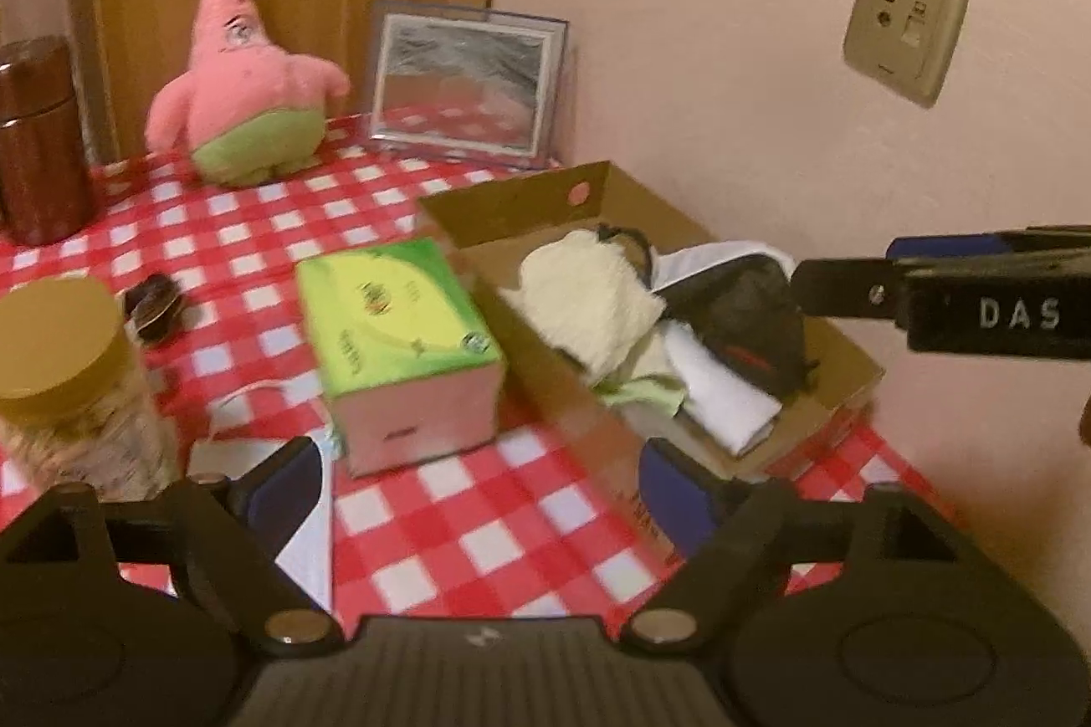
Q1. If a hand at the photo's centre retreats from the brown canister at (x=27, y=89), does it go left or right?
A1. right

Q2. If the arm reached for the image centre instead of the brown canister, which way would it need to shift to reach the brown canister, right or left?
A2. left

